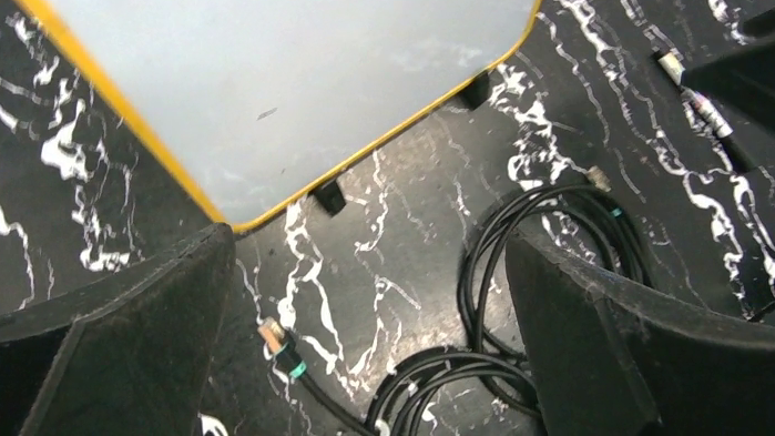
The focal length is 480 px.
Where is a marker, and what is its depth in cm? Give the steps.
Location: (742, 163)
Endpoints: (662, 51), (749, 171)
Span in the image = sqrt((749 - 662)**2 + (171 - 51)**2) = 148 px
Physical span ~ 13.8 cm
Depth = focal length * physical span / span in the image = 480 * 13.8 / 148 = 44.8 cm
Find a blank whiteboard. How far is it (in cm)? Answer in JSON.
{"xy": [278, 24], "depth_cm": 21.0}
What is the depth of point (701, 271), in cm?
41.2
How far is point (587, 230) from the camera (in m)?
0.400
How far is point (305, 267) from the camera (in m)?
0.352
